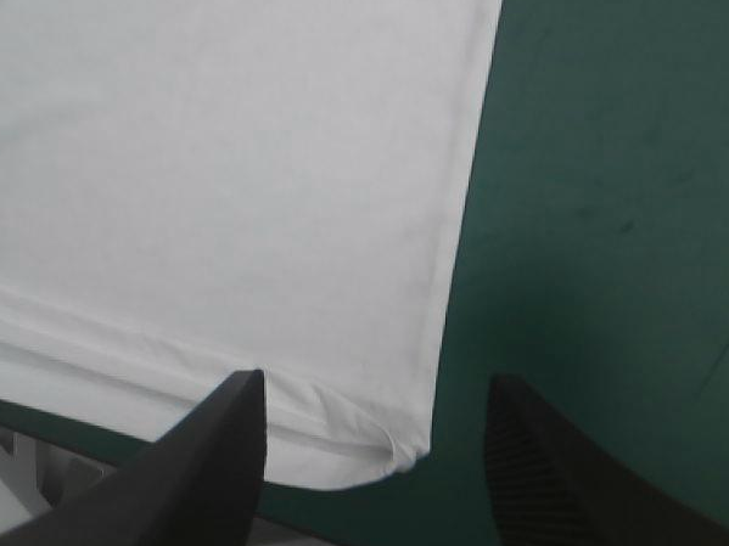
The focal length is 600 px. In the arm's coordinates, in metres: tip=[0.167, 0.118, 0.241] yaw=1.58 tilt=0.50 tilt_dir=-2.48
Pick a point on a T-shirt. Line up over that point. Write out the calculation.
T-shirt: at (225, 175)
Where the gripper would land: (479, 339)
Gap right in the picture ≈ -0.132 m
Gap up in the picture ≈ 0.078 m
Picture right, in the arm's axes = (cos(yaw), sin(yaw)) = (cos(1.58), sin(1.58)) = (-0.009, 1.000)
Picture up, in the arm's axes = (-sin(yaw), cos(yaw)) = (-1.000, -0.009)
Move = gap right × picture right + gap up × picture up = -0.132 × (-0.009, 1.000) + 0.078 × (-1.000, -0.009) = (-0.077, -0.133) m
New position = tip + move = (0.167, 0.118) + (-0.077, -0.133) = (0.090, -0.015) m
Distance to move = √((-0.077)² + (-0.133)²) = 0.154 m
Already lined up (within 0.02 m)? 0.154 ≥ 0.02, so no
